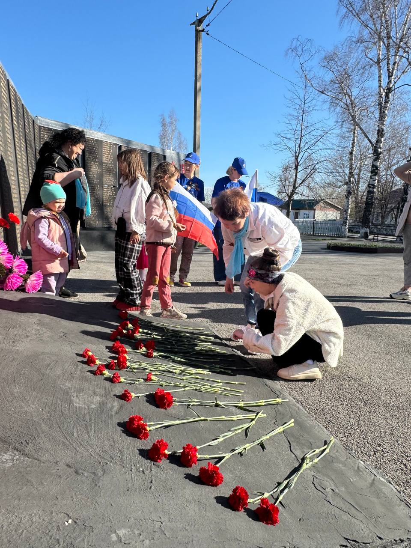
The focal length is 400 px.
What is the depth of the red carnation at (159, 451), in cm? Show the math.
Edges: (158, 439), (158, 463)
Physical size ≈ 10.1 cm
Size in the image = 463 - 439 = 24 px
Depth = focal length · physical size / size in the image = 400 · 10.1 / 24 = 168.3 cm
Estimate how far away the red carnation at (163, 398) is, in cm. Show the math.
Edges: (163, 389), (163, 409)
Physical size ≈ 10.6 cm
Size in the image = 409 - 389 = 20 px
Depth = focal length · physical size / size in the image = 400 · 10.6 / 20 = 212.0 cm
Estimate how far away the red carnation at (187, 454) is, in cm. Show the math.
Edges: (189, 443), (189, 467)
Physical size ≈ 10.4 cm
Size in the image = 467 - 443 = 24 px
Depth = focal length · physical size / size in the image = 400 · 10.4 / 24 = 173.3 cm
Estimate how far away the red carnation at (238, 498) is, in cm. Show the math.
Edges: (238, 485), (238, 511)
Physical size ≈ 10.2 cm
Size in the image = 511 - 485 = 26 px
Depth = focal length · physical size / size in the image = 400 · 10.2 / 26 = 156.9 cm
